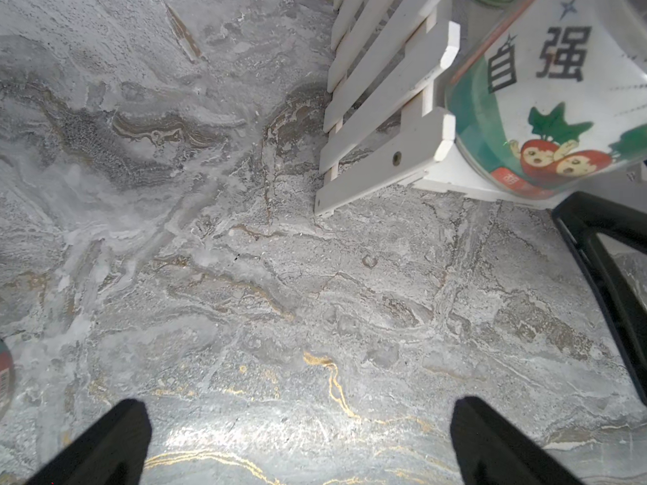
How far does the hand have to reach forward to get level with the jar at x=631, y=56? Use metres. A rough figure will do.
~0.06 metres.
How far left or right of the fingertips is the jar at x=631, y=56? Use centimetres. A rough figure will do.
11 centimetres to the right.
